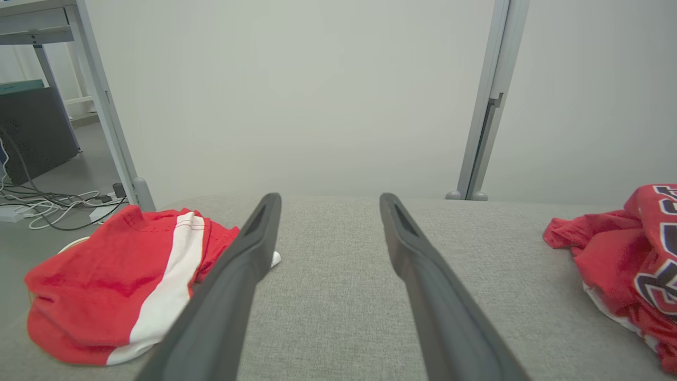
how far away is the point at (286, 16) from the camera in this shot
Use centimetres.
57.7 cm
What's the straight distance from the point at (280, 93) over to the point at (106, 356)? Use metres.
0.589 m
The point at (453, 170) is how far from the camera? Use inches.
27.2 in
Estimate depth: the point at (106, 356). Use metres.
0.189 m
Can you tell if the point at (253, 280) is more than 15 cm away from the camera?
No
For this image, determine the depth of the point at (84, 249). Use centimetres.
22.9 cm
